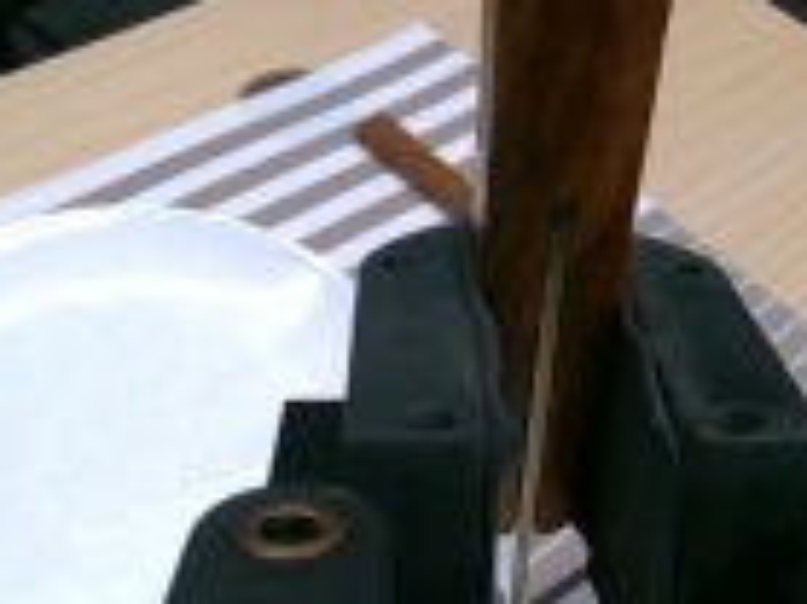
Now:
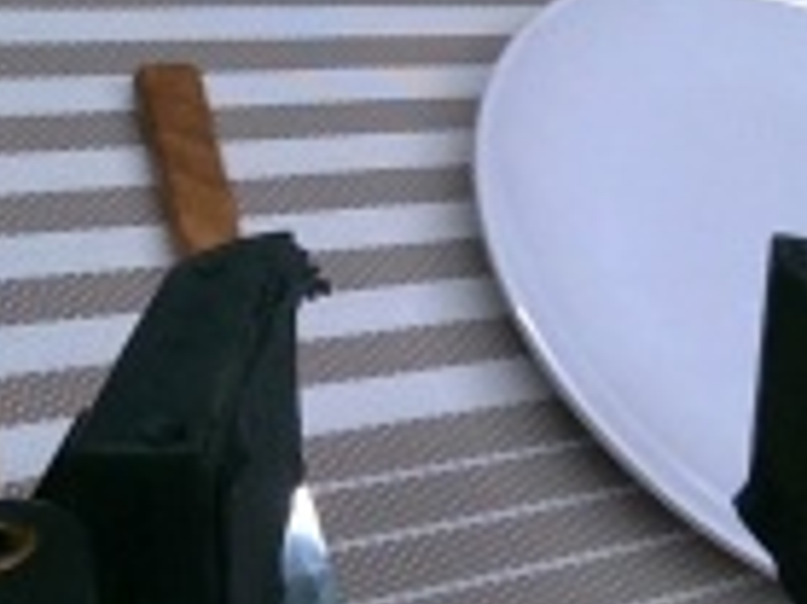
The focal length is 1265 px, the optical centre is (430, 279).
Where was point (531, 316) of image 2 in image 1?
out of view
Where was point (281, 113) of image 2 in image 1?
out of view
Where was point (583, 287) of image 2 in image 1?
out of view
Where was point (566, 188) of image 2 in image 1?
out of view
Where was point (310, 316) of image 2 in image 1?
out of view
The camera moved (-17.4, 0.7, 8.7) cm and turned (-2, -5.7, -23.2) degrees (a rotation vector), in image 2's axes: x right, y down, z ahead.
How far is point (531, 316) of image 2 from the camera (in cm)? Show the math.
Same point in image 1: out of view, so can't triangulate
Estimated depth ≈ 27.2 cm
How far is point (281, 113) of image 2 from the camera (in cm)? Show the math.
Same point in image 1: out of view, so can't triangulate
Estimated depth ≈ 31.0 cm
